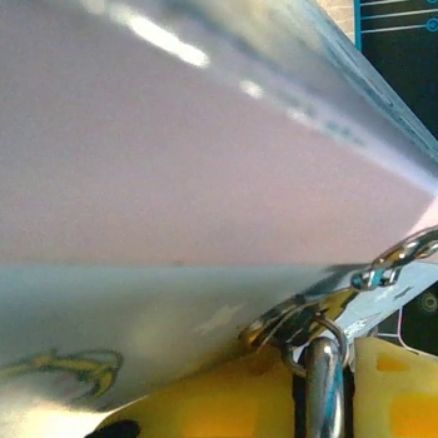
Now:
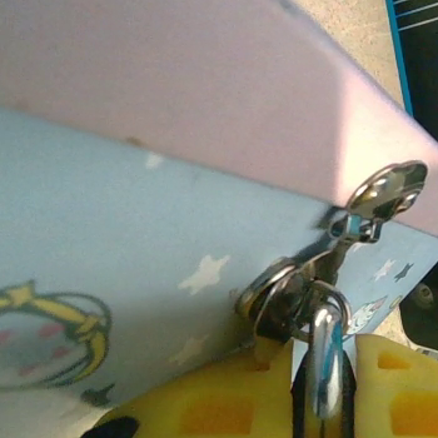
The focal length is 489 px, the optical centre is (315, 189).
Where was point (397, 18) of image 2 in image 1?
[361, 20]
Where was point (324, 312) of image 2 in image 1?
moved
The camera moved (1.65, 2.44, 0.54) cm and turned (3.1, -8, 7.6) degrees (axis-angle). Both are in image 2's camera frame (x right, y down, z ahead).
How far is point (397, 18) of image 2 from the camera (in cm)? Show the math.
Match in image 1: (361, 20)
Lens distortion: small
Corrected for the turn = (361, 20) rotated by (-3.1, 8, -7.6) degrees = (408, 37)
Shift in y = 37 − 18 = 19 px
Pixels from centre = 37 − 189 = -152 px
Depth = (focal length × move down − pixels from centre × move ahead) ÷ shift = (489 × 2.44 − (-152) × 0.54) ÷ 19 = (1193.16 − (-82.08)) ÷ 19 = 1275.24 ÷ 19 = 67.1 cm
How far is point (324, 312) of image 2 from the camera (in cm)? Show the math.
Match in image 1: it moved, so can't triangulate
Depth ≈ 7.5 cm
